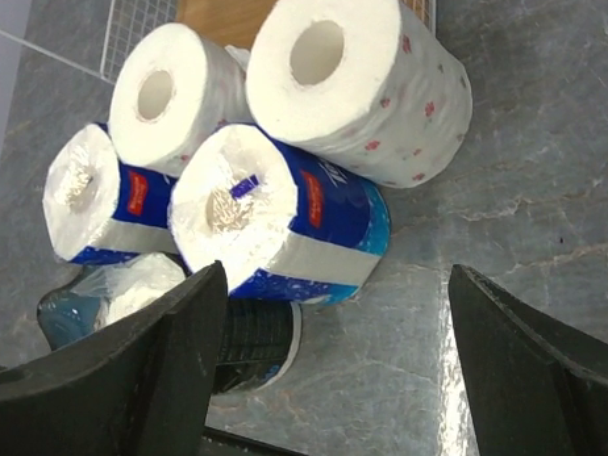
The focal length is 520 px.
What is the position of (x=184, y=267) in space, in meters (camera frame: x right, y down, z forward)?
(-0.077, 0.025, 0.343)

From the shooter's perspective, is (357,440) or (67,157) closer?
(357,440)

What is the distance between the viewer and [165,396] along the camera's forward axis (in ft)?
0.331

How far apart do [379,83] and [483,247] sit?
0.447 feet

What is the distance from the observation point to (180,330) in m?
0.110

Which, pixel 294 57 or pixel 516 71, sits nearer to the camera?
pixel 294 57

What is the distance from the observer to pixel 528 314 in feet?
0.329

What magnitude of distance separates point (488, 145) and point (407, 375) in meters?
0.166

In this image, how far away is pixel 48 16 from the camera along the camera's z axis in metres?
0.761

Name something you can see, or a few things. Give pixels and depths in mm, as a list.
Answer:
- blue-white roll (274,210): 293 mm

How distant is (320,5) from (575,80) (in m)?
0.167

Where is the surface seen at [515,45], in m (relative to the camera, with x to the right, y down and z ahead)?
(0.145, -0.125, 0.336)

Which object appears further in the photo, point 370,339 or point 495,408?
point 370,339

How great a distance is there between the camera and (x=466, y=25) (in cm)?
36.0

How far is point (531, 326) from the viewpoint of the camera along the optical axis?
94mm

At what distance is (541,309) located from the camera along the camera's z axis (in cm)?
30.3

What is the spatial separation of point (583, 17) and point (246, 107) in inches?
9.23

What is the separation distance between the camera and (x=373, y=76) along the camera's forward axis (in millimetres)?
263
